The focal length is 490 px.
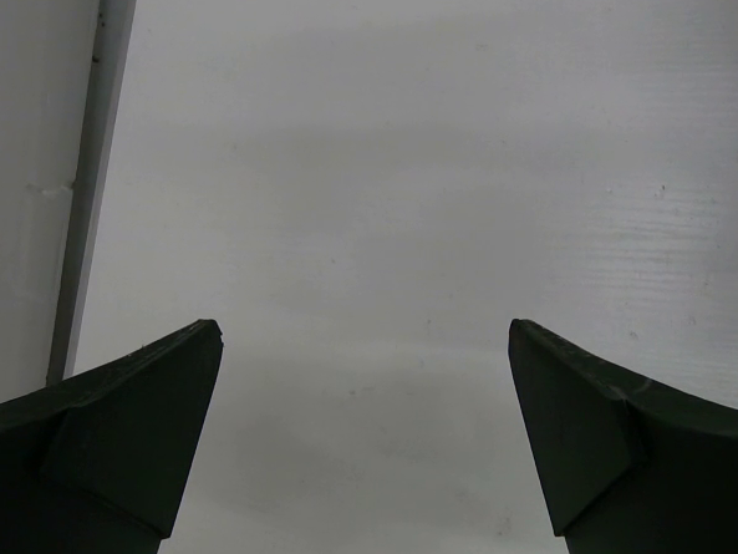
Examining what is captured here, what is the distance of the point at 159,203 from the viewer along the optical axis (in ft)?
1.04

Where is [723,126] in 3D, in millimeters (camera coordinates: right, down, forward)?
(160, -68, 213)

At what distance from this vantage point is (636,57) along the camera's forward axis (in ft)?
0.75

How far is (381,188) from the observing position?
0.872ft

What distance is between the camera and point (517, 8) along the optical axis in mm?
252

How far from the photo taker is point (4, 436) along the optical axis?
2.69 inches

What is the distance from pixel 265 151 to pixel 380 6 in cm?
10.7

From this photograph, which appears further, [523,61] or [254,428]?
[254,428]

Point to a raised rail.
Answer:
(84, 220)

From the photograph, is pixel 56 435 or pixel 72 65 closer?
pixel 56 435

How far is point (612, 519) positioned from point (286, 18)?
0.31 m

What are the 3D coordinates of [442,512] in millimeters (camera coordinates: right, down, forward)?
(36, 114, 235)

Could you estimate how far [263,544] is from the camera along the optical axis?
0.26 m

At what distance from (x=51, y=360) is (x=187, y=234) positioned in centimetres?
20.3

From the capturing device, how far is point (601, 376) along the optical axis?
95 mm

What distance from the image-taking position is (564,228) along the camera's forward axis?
23.2 centimetres

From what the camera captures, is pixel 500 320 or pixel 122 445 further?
pixel 500 320

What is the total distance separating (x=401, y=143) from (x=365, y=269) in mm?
71
